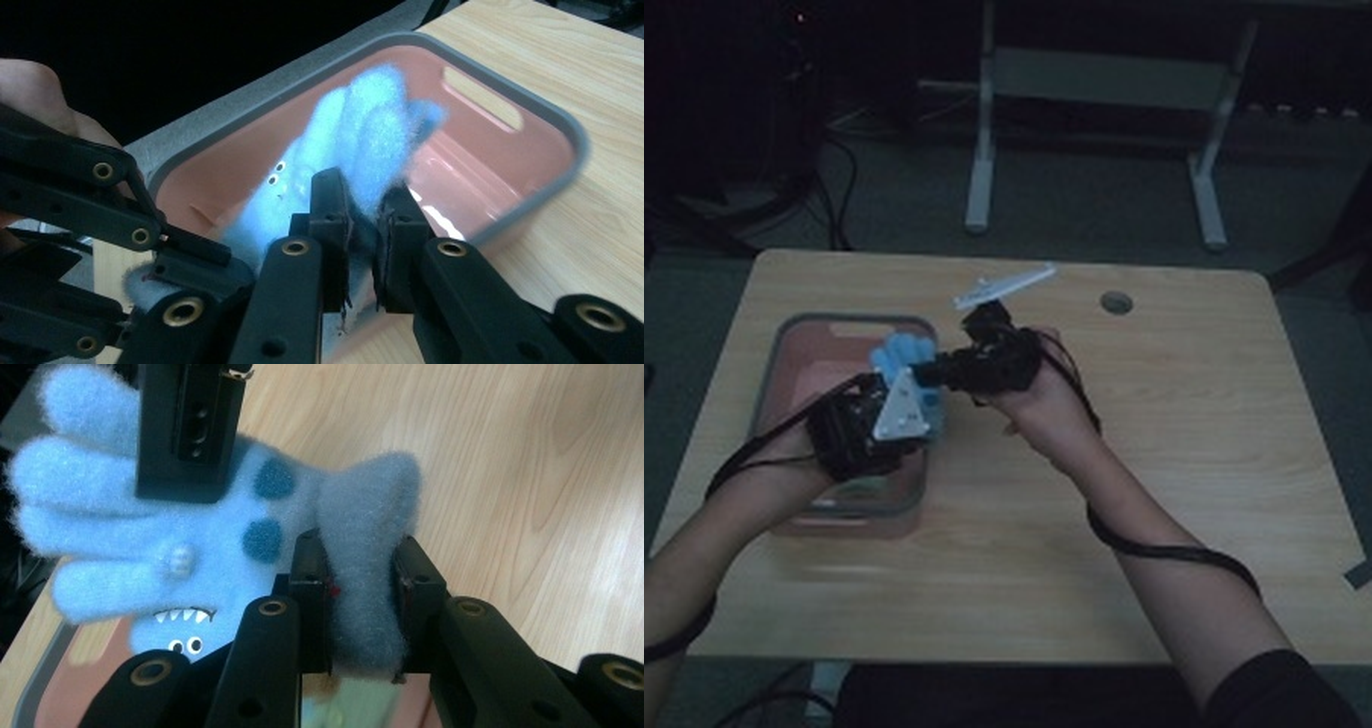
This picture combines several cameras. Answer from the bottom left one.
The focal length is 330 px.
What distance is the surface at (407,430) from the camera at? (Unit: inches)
10.9 in
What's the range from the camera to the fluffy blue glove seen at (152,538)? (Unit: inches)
4.3 in
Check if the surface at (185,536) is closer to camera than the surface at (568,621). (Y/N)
Y
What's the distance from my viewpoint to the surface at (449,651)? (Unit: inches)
2.6 in
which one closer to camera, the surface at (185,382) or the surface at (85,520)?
The surface at (185,382)
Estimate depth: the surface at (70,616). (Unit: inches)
4.2 in
